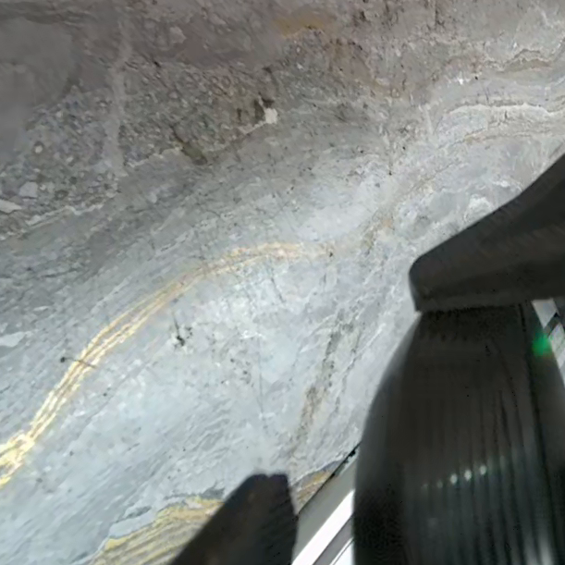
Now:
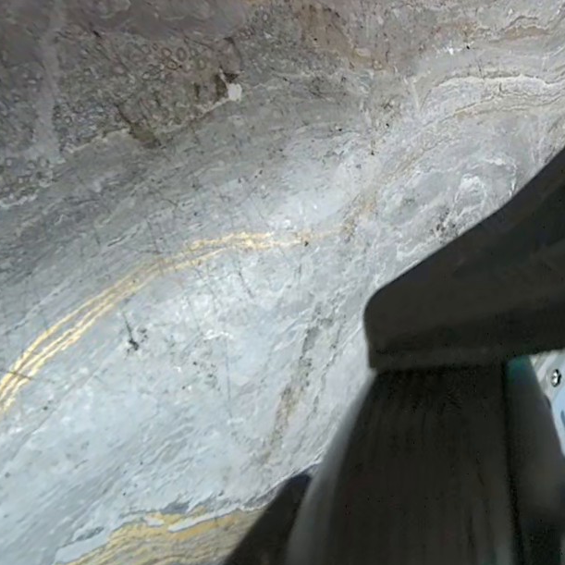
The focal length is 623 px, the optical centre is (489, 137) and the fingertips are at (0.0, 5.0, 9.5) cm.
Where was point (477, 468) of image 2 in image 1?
[507, 377]
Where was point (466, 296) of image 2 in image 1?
[491, 256]
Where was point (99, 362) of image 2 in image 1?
[151, 355]
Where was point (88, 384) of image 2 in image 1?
[141, 374]
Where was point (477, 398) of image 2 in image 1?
[502, 330]
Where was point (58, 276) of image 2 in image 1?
[119, 277]
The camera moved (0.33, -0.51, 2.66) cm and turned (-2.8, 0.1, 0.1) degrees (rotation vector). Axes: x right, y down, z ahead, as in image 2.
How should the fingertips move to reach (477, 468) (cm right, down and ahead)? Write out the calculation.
Same point in image 1: (507, 377)
Lens distortion: small
With the camera's turn undone = (507, 377) rotated by (2.8, -0.1, -0.1) degrees = (506, 343)
Disparity in y = 343 - 468 = -125 px
Pixels from centre = 343 - 137 = 206 px
Depth = (focal length * move down - pixels from centre * move ahead) / disparity = (623 * (-0.51) - 206 * 2.66) / (-125) = (-317.73 - 547.96) / (-125) = -865.69 / (-125) = 6.9 cm
Right of the camera ~ -0.1 cm
Down from the camera ~ 3.4 cm
Offset = (right, down, depth) - fingertips = (-0.1, 3.4, 6.9) - (0.0, 5.0, 9.5) = (-0.1, -1.6, -2.6) cm
Between the fingers? no
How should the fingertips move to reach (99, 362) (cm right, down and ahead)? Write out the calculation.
Same point in image 1: (151, 355)
Lens distortion: small
With the camera's turn undone = (151, 355) rotated by (2.8, -0.1, -0.1) degrees = (155, 322)
Disparity in x = 155 - 99 = 56 px
Pixels from centre = 155 - 489 = -334 px
Depth = (focal length * move right - pixels from centre * move ahead) / disparity = (623 * 0.33 - (-334) * 2.66) / 56 = (205.59 - (-888.44)) / 56 = 1094.03 / 56 = 19.5 cm
Right of the camera ~ -12.2 cm
Down from the camera ~ 6.6 cm
Offset = (right, down, depth) - fingertips = (-12.2, 6.6, 19.5) - (0.0, 5.0, 9.5) = (-12.2, 1.6, 10.0) cm
Between the fingers? no
